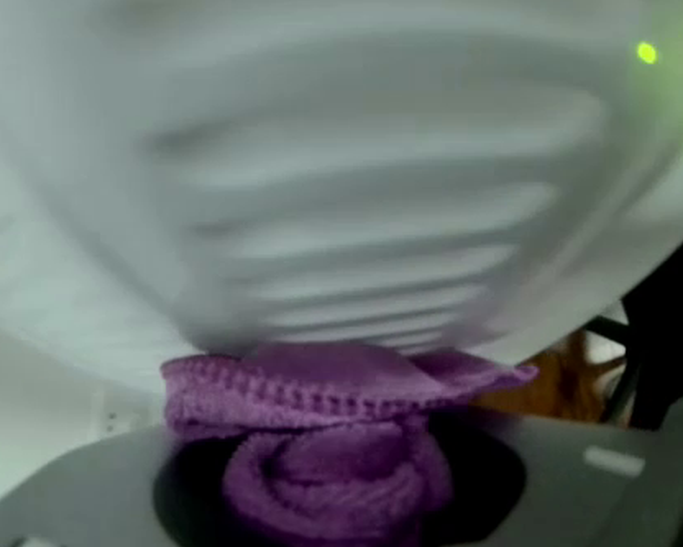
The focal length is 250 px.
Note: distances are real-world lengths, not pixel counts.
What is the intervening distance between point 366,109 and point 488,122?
0.02 metres

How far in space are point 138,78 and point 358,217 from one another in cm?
3.8

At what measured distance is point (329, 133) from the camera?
0.096 ft

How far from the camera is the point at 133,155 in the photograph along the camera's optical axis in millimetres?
24

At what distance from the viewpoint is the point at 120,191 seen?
1.12 inches

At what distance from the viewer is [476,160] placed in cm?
3.5

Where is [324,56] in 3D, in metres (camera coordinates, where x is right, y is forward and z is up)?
(-0.001, 0.021, 0.023)

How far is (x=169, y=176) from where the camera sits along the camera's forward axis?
2.9cm

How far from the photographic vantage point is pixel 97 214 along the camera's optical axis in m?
0.03

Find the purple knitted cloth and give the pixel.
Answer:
(335,388)

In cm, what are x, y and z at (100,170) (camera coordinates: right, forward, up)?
(-3.4, 2.4, 1.5)

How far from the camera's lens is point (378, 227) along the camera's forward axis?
46mm

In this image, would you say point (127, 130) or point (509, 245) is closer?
point (127, 130)

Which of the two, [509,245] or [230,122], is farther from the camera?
[509,245]

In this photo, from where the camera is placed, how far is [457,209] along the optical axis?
4.5 cm
